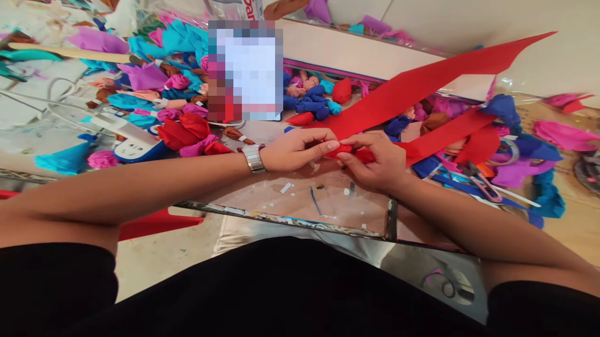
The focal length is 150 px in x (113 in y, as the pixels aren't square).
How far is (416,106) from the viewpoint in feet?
1.073

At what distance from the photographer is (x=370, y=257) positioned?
419 mm

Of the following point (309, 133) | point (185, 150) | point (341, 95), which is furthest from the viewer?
point (341, 95)

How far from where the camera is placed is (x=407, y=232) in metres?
0.264

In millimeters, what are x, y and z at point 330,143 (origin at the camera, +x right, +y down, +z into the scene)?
(42, -46, 206)

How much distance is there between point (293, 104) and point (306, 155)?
0.183 m

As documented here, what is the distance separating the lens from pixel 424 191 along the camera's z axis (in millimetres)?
220

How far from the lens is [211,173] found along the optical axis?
8.33 inches

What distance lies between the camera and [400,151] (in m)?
0.191

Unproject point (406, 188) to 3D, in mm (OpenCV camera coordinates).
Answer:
(164, 41, 225)

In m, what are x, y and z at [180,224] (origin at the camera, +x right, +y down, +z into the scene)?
(-0.596, 0.374, 0.755)

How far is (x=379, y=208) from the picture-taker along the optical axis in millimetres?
272

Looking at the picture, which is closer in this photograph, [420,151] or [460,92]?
[420,151]

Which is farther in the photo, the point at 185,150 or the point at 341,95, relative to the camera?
the point at 341,95

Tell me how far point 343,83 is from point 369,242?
554mm

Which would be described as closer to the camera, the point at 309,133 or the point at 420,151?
the point at 309,133

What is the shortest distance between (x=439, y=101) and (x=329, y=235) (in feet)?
1.770

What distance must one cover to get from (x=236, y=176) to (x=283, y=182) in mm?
82

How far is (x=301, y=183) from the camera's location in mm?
275

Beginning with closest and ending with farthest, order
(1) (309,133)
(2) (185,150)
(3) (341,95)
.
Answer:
(1) (309,133) → (2) (185,150) → (3) (341,95)

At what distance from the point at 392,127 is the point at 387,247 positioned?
47.1 centimetres

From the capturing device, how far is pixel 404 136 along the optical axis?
0.316m

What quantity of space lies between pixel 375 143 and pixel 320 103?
0.172 m
